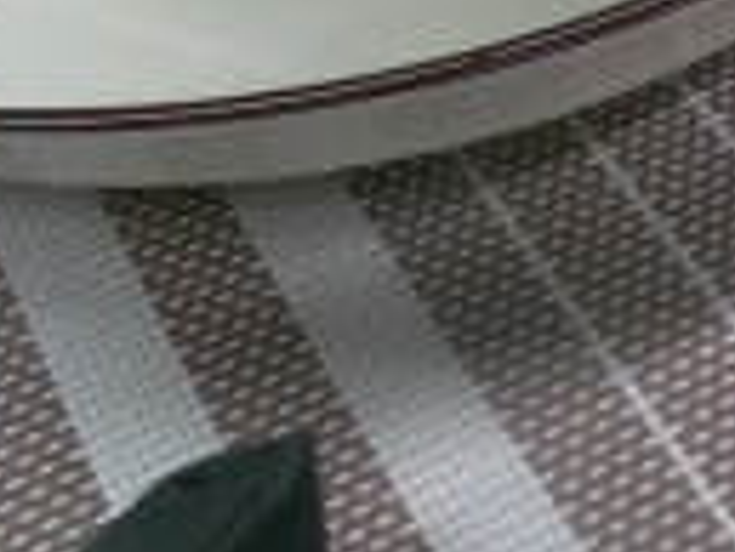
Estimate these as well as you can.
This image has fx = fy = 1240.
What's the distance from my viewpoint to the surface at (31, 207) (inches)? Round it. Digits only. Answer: 6
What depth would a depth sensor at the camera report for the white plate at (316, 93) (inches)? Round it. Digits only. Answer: 4
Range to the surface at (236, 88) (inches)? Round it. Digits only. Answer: 5
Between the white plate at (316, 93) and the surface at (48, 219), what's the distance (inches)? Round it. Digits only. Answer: 2
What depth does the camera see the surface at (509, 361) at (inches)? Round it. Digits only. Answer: 5
